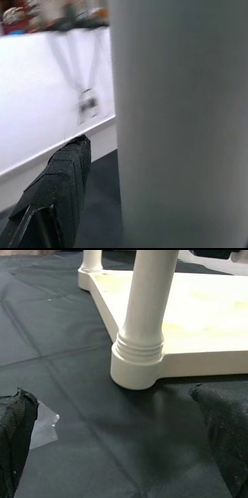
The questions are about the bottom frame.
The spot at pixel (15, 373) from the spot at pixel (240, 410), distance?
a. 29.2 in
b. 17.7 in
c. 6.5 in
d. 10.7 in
d
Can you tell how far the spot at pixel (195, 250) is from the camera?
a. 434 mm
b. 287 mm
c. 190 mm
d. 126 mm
c
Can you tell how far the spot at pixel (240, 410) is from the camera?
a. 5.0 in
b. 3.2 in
b
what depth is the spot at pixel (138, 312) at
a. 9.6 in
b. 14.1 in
a
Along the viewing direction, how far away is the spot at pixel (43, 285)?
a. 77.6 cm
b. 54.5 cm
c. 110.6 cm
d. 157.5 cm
b
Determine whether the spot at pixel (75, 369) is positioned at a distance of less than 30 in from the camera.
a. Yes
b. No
a
